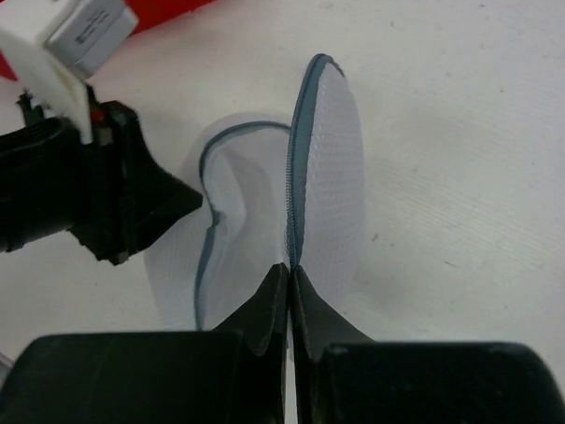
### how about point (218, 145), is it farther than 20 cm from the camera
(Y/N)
Y

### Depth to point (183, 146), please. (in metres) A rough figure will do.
Looks like 0.35 m.

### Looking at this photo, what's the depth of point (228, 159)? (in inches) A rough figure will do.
About 13 in.

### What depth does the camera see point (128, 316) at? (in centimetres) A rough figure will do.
Estimated at 35 cm.

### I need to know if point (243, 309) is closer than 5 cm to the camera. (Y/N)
N

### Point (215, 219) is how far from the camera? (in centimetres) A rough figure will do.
The depth is 33 cm.

